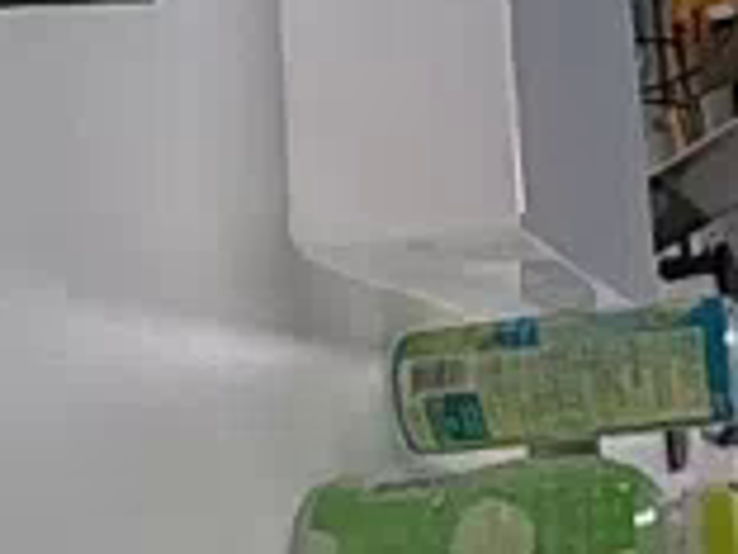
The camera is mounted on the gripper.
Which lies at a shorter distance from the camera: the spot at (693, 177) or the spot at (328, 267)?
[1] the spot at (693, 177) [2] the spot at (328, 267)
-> 2
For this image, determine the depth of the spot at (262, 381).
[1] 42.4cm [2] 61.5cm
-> 1
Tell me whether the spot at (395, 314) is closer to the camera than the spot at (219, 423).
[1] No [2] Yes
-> 1
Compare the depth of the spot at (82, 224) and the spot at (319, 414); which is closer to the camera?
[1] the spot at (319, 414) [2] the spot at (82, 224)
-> 2
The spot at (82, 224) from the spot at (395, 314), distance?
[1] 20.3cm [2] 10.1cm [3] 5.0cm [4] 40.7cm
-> 1
